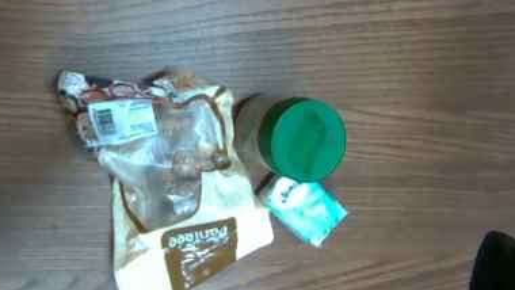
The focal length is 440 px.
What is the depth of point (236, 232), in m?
0.395
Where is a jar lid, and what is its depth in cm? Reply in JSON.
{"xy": [301, 129], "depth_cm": 34.1}
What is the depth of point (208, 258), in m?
0.396
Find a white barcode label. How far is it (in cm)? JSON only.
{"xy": [124, 121], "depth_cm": 34.7}
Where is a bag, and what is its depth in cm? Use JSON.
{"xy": [155, 129], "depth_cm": 35.2}
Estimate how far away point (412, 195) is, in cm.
47.1
